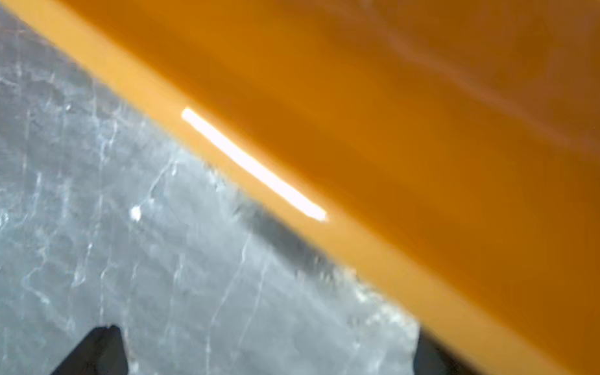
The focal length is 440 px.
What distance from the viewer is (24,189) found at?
15.6cm

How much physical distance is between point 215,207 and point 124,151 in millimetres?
35

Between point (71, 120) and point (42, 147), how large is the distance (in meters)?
0.02

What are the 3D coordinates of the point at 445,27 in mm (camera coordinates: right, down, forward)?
(32, -33, 95)

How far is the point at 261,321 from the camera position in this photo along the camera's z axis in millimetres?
139

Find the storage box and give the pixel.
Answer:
(459, 143)

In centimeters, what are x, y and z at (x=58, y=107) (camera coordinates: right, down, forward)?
(-8.3, -2.6, 14.0)

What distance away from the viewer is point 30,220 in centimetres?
15.9

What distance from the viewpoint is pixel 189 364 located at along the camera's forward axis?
0.504ft

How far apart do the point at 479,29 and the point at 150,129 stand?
0.309 feet

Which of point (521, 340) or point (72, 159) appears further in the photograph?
point (72, 159)

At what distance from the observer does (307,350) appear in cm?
13.7

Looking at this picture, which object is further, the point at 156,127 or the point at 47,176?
the point at 47,176

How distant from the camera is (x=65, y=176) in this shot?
148 mm

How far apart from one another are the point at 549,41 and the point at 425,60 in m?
0.02

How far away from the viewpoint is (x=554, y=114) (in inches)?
3.72

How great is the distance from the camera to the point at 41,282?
0.17 meters

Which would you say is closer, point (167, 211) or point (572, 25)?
point (572, 25)
